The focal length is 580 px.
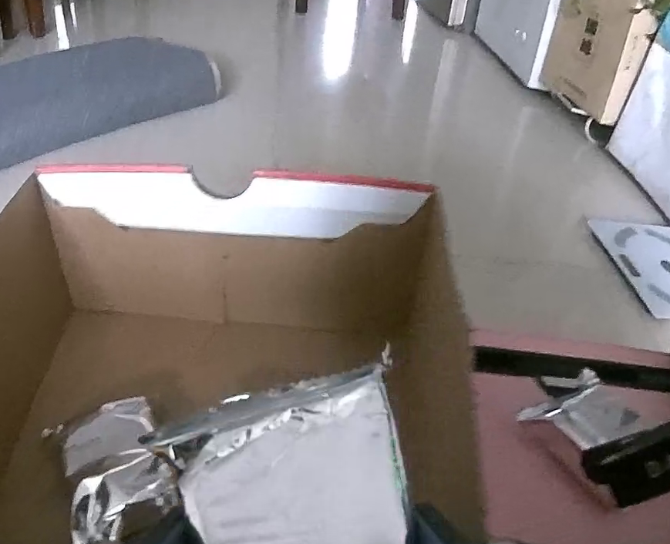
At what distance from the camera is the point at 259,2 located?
2.019m

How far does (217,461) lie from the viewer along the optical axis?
13.2 centimetres

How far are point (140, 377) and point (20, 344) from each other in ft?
0.257

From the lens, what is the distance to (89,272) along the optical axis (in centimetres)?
35.2

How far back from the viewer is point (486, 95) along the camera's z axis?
1478mm

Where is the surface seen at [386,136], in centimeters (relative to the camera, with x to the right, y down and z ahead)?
(11.0, -29.1, 119.6)

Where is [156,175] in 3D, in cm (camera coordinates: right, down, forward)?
(-9.7, -5.6, 30.4)

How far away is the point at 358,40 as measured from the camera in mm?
1716

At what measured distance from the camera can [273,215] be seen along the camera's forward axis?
1.046 ft

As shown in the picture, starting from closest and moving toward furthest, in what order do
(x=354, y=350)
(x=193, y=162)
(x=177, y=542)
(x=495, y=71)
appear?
1. (x=177, y=542)
2. (x=354, y=350)
3. (x=193, y=162)
4. (x=495, y=71)

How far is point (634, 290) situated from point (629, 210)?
0.288 metres

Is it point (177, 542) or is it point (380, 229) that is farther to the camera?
point (380, 229)

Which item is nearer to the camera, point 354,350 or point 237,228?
point 237,228

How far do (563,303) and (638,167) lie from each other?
571mm

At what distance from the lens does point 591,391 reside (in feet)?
1.081

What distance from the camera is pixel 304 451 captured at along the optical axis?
13.4 cm

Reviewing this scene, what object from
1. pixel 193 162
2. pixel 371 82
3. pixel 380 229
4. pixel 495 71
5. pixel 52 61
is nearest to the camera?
pixel 380 229

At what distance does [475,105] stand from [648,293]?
2.356 ft

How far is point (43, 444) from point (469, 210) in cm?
84.9

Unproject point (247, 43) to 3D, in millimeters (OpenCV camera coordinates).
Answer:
(-245, -691, 1610)

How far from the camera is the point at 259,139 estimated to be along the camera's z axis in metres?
1.132

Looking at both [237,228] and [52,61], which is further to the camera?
[52,61]

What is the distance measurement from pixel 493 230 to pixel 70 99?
84.7cm
